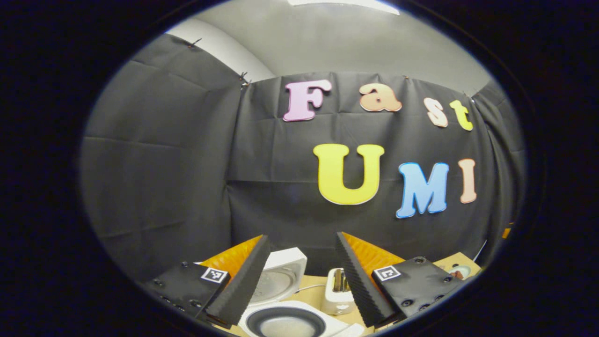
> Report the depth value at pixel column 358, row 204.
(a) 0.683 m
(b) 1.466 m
(a)
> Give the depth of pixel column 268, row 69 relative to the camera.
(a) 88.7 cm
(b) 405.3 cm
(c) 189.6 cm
(c)
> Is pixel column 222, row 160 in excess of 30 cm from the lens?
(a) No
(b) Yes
(b)
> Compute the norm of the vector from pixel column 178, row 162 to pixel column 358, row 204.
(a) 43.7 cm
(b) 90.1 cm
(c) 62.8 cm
(b)
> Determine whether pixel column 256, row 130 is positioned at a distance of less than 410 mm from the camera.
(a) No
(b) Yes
(a)
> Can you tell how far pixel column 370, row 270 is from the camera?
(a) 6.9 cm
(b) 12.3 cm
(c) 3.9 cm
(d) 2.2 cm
(a)
